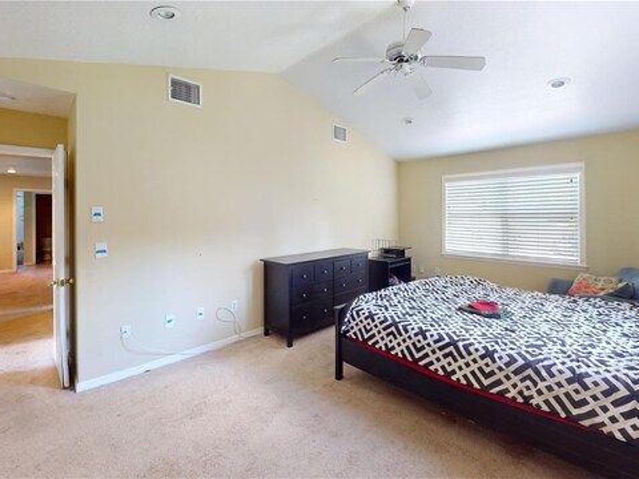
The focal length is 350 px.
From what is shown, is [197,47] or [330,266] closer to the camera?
[197,47]

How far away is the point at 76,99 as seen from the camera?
2819 millimetres

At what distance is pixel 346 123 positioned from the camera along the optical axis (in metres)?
5.25

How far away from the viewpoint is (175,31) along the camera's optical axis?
8.65 feet

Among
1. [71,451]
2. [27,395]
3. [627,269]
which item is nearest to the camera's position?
[71,451]

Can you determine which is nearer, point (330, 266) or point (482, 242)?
point (330, 266)

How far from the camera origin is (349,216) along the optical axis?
5406 millimetres

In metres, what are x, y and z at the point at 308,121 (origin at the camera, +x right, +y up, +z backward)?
(-0.16, 1.59, -4.71)

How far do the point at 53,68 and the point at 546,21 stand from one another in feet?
12.7

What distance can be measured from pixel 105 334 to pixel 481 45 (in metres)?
4.18

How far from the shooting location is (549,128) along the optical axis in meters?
4.45

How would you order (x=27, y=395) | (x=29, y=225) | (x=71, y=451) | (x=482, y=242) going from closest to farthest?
(x=71, y=451), (x=27, y=395), (x=482, y=242), (x=29, y=225)

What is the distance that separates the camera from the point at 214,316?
12.3 feet

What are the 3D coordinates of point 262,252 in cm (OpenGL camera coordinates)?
(-69, -15, -421)

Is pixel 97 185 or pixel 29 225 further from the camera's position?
pixel 29 225

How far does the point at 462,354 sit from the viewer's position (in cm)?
225

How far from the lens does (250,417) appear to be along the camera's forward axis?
250 centimetres

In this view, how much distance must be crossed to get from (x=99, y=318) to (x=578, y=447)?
343 centimetres

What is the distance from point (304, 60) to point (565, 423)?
12.5ft

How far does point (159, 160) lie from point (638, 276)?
205 inches

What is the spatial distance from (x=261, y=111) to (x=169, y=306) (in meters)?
2.44

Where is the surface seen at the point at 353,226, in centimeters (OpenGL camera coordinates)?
(52, 20, -549)

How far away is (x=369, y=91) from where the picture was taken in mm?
4163
